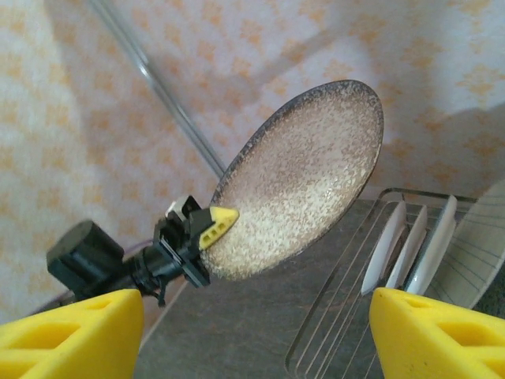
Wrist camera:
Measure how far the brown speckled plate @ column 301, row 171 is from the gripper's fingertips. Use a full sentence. Measured from the fingertips, the brown speckled plate @ column 301, row 171 is 0.270 m away.
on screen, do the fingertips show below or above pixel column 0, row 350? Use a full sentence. In the picture, the fingertips are above pixel column 0, row 350.
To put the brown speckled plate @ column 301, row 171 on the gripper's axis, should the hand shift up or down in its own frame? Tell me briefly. It's down in the gripper's frame.
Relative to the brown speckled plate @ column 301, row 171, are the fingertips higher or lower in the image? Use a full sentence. In the image, the fingertips appear lower than the brown speckled plate @ column 301, row 171.
